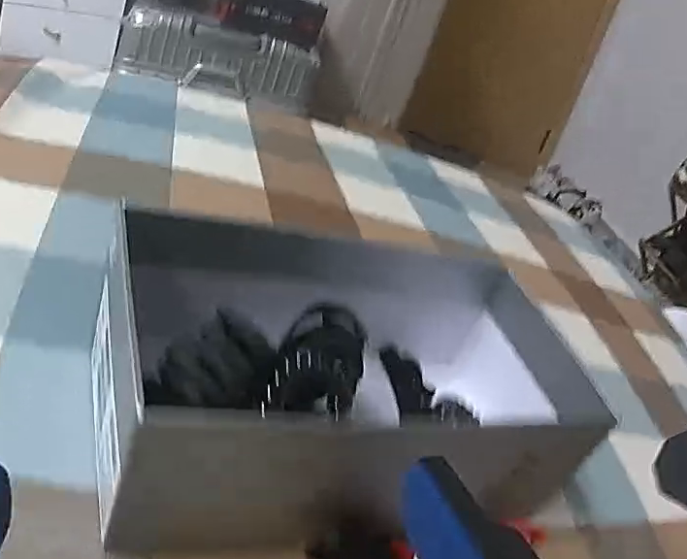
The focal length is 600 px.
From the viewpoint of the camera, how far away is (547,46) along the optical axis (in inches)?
86.10

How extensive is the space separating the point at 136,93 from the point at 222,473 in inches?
16.36

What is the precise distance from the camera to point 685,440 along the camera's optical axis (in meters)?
0.144

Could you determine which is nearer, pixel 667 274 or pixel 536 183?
pixel 667 274

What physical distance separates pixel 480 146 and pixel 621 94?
0.639m

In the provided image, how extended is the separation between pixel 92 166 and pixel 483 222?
1.097ft

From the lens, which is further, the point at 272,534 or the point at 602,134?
the point at 602,134

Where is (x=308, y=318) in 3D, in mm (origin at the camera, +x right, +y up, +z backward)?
(-13, -14, -221)

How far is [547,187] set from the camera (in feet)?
7.005

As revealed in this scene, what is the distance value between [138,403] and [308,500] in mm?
67

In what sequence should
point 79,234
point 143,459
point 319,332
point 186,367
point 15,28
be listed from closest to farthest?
point 143,459
point 186,367
point 319,332
point 79,234
point 15,28

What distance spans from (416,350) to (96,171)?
216mm

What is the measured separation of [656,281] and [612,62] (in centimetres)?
100.2

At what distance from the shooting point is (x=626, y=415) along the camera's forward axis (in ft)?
1.166

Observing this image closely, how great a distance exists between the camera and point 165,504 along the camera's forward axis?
0.486 feet

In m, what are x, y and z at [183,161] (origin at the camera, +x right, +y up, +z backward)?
(-0.107, 0.082, -0.395)

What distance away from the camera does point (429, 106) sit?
2.243 meters

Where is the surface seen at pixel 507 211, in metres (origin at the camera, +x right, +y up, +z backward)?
(0.166, 0.068, -0.585)

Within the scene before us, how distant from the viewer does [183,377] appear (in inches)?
6.82

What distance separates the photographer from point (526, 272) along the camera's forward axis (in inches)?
18.58

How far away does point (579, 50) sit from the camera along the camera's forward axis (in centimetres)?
222.5

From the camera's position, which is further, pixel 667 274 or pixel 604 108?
pixel 604 108

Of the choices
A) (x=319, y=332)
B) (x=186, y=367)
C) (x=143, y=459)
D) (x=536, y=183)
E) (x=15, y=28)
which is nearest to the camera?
(x=143, y=459)
